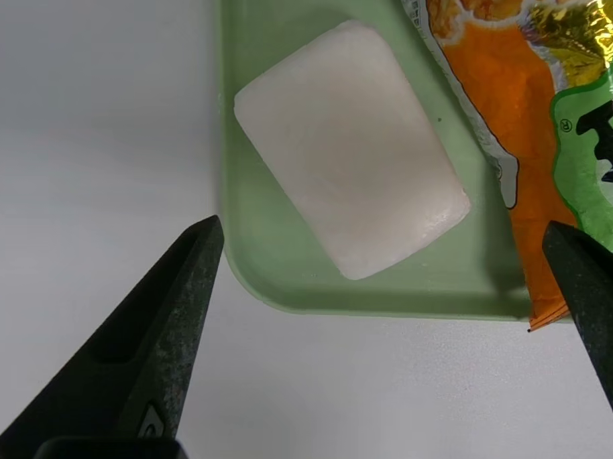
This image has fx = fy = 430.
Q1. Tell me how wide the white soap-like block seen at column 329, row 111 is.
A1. I'd say 5.9cm.

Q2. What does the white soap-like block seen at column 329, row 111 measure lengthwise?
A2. It's about 8.6cm long.

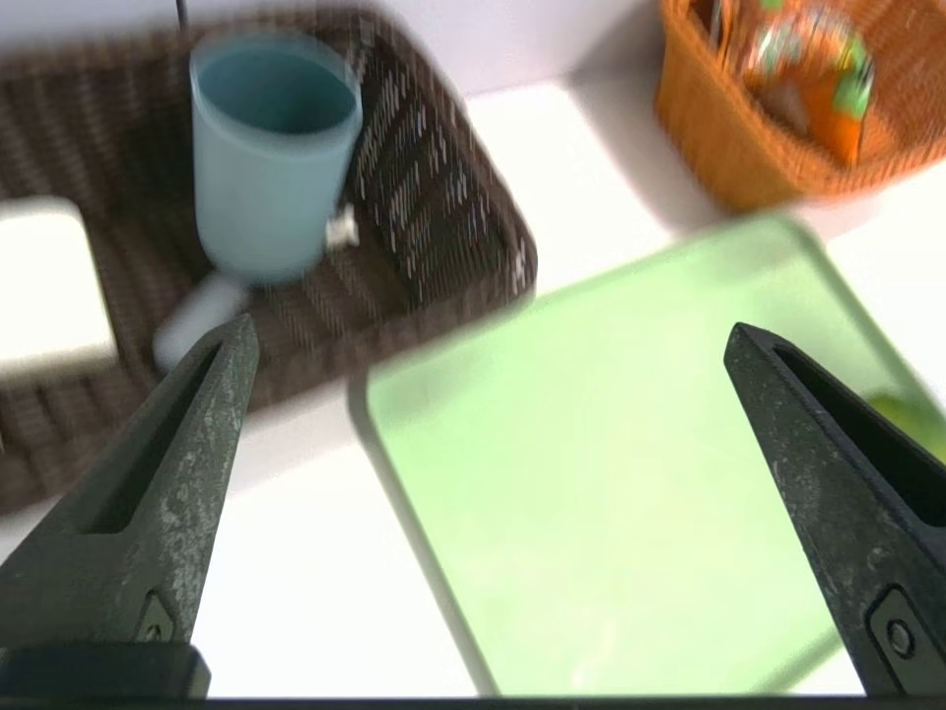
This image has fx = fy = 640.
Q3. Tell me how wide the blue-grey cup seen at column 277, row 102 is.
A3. I'd say 7.1cm.

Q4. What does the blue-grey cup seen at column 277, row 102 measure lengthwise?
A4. It's about 12.0cm long.

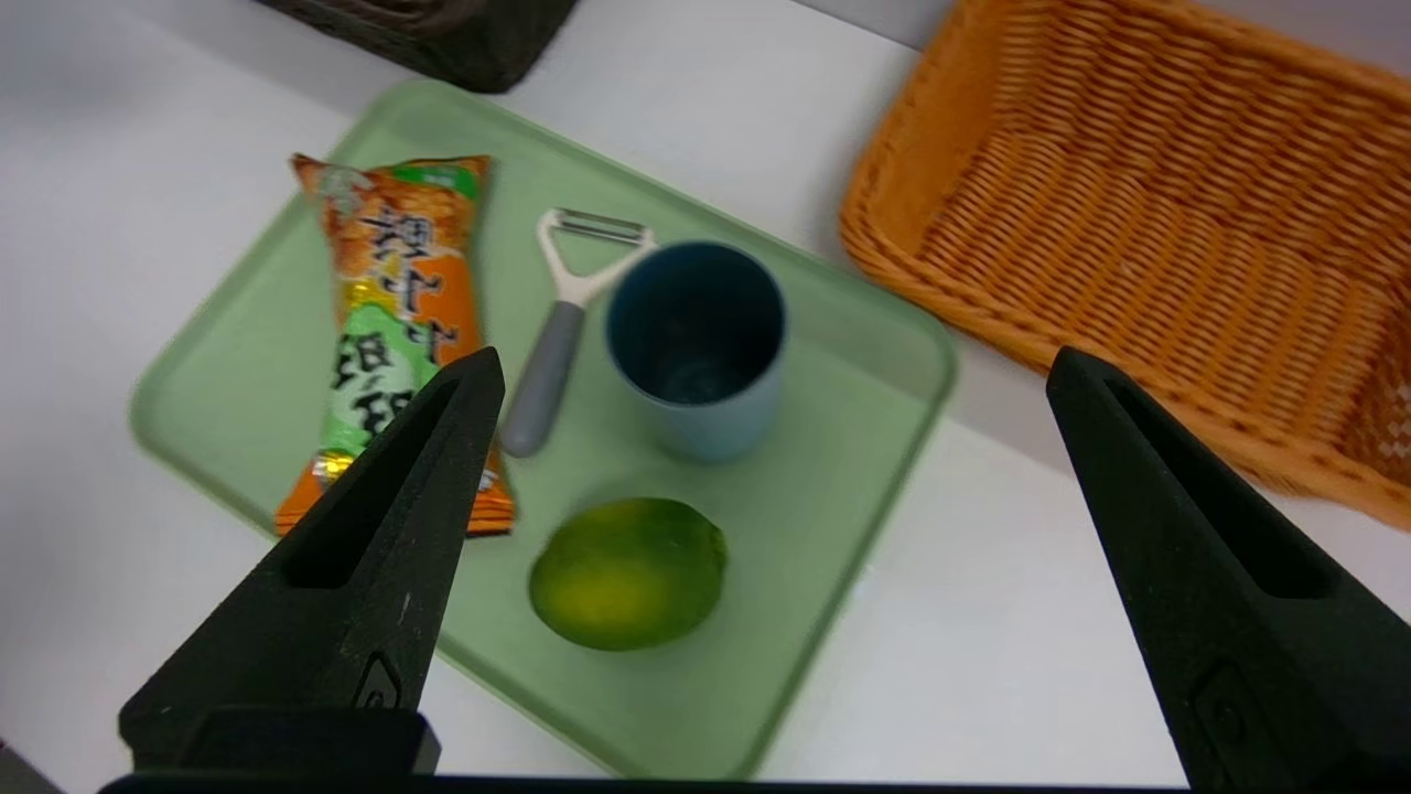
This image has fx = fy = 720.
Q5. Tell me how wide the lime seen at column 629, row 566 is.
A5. I'd say 8.2cm.

